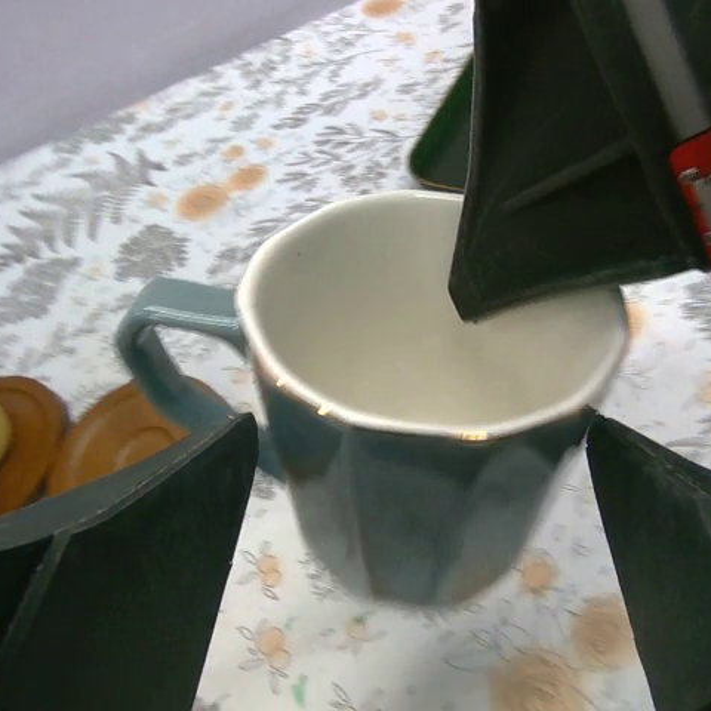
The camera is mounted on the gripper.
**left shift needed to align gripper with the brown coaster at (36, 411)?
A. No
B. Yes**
B

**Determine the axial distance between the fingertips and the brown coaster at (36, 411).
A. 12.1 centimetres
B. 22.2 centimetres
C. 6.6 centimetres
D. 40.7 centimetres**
A

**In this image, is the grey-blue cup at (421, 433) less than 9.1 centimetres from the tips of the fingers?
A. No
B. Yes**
B

